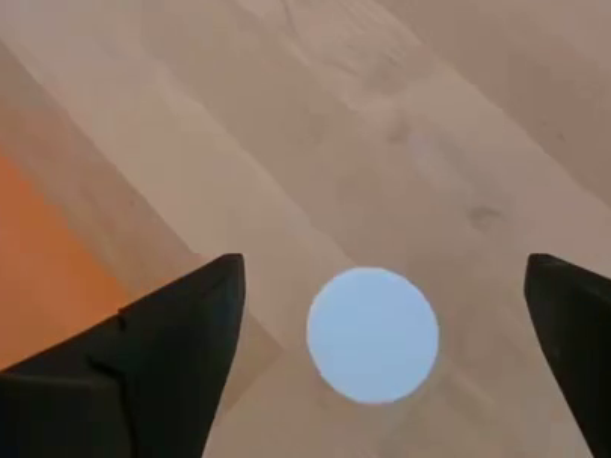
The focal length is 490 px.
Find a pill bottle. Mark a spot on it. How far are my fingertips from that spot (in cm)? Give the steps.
Where the fingertips would meet: at (385, 273), depth ≈ 10.9 cm
Pill bottle: at (373, 333), depth ≈ 20.4 cm
Forward = object depth - fingertip depth = 20.4 - 10.9 = 9.5 cm
Right of the fingertips ≈ 0.4 cm
Down from the fingertips ≈ 4.1 cm
Distance = sqrt(forward^2 + right^2 + down^2) = sqrt(9.5^2 + 0.4^2 + 4.1^2) = 10.4 cm
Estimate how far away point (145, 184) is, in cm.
22.4
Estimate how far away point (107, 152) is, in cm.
22.8
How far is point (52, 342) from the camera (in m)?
0.208
